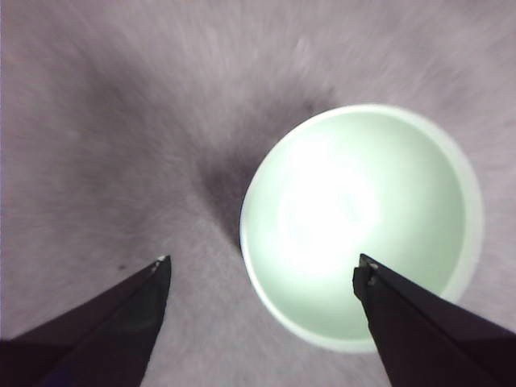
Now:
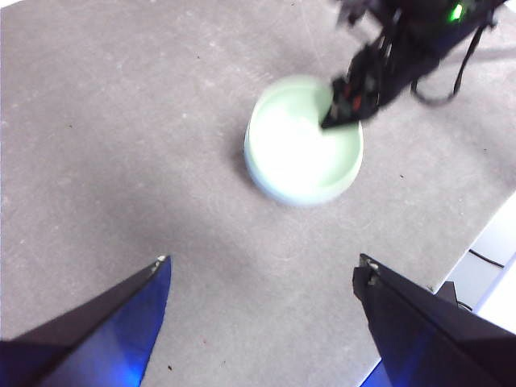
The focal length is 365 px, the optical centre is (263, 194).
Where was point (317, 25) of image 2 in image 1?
out of view
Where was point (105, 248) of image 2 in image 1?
[22, 253]
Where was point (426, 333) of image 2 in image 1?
on the gripper
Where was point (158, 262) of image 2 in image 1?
on the gripper
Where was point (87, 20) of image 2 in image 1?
out of view
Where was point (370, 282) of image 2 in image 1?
on the gripper
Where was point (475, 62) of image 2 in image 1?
out of view
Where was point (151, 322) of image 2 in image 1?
on the gripper
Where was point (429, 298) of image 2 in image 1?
on the gripper
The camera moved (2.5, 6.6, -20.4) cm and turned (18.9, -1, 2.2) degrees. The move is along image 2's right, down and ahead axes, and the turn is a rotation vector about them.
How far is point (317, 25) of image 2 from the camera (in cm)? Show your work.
In image 1: out of view, so can't triangulate
Depth by eye ≈ 68.5 cm
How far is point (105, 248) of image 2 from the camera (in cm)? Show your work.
In image 1: (22, 253)
Lens distortion: small
Without the rotation = (22, 253) rotated by (-18.9, 1, -2.2) degrees = (7, 398)
Disparity in y = 398 - 248 = 150 px
Pixels from centre = 398 - 194 = 204 px
Depth = (focal length × move down - pixels from centre × move ahead) / disparity = (365 × 6.6 - 204 × (-20.4)) / 150 = (2409 - (-4161.6)) / 150 = 6570.6 / 150 = 43.8 cm
